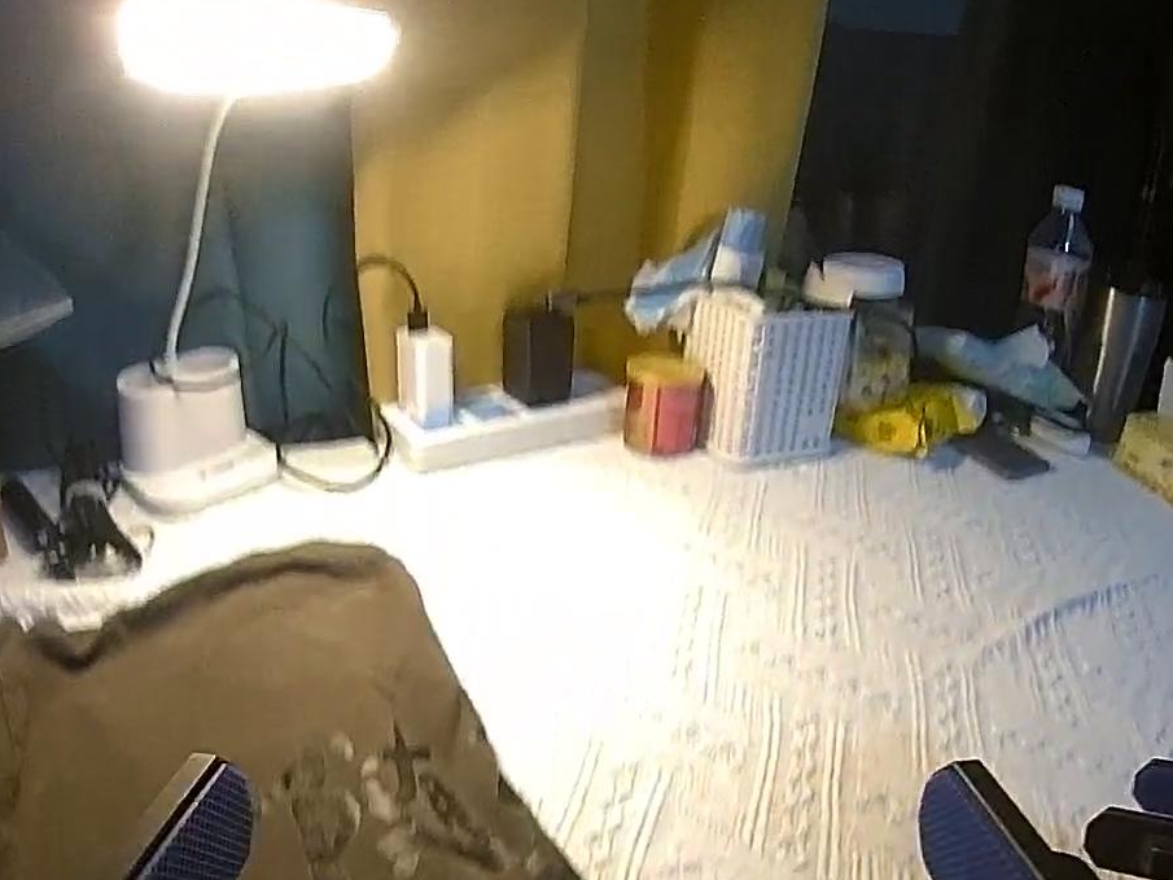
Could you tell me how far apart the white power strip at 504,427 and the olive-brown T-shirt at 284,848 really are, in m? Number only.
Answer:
0.340
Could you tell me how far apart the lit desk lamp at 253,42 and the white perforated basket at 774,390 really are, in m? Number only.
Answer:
0.386
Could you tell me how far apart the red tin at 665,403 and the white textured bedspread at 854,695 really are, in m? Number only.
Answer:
0.258
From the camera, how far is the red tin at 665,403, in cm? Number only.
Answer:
53.8
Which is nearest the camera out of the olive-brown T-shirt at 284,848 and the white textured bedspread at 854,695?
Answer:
olive-brown T-shirt
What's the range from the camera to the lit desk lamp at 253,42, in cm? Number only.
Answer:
29.7
